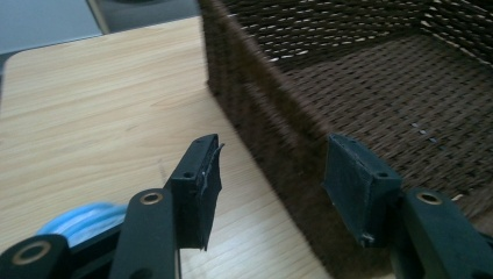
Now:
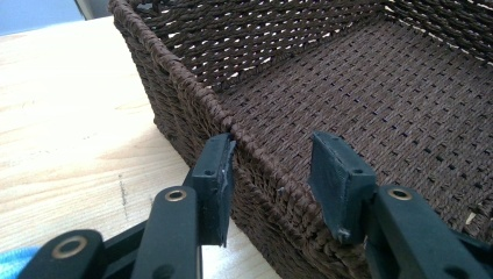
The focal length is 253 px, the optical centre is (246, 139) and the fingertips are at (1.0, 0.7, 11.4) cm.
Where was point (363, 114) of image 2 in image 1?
[378, 104]
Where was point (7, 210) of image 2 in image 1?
[68, 187]
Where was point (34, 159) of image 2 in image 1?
[87, 147]
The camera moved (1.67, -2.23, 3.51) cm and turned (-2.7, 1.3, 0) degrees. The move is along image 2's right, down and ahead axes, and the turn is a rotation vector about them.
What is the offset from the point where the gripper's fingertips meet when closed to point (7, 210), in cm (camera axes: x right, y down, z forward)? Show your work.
Match in image 1: (68, 187)
Lens distortion: small
With the camera's turn undone = (68, 187) rotated by (2.7, -1.3, 0) degrees = (61, 175)
Disparity in x = 61 − 7 = 54 px
Pixels from centre = 61 − 246 = -185 px
Depth = (focal length × move right − pixels from centre × move ahead) ÷ disparity = (253 × 1.67 − (-185) × 3.51) ÷ 54 = (422.51 − (-649.35)) ÷ 54 = 1071.86 ÷ 54 = 19.8 cm
Right of the camera ≈ -18.9 cm
Down from the camera ≈ 5.6 cm
From the fingertips = (right, down, depth) − fingertips = (-18.9, 5.6, 19.8) − (1.0, 0.7, 11.4) = (-19.9, 4.9, 8.4) cm
If I closed now, would that point be between the fingertips? no
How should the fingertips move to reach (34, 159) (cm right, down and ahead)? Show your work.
Match in image 1: (87, 147)
Lens distortion: small
With the camera's turn undone = (87, 147) rotated by (2.7, -1.3, 0) degrees = (79, 135)
Disparity in x = 79 − 34 = 45 px
Pixels from centre = 79 − 246 = -167 px
Depth = (focal length × move right − pixels from centre × move ahead) ÷ disparity = (253 × 1.67 − (-167) × 3.51) ÷ 45 = (422.51 − (-586.17)) ÷ 45 = 1008.68 ÷ 45 = 22.4 cm
Right of the camera ≈ -19.0 cm
Down from the camera ≈ 1.8 cm
From the fingertips = (right, down, depth) − fingertips = (-19.0, 1.8, 22.4) − (1.0, 0.7, 11.4) = (-20.0, 1.1, 11.0) cm
If I closed now, would that point be between the fingertips? no
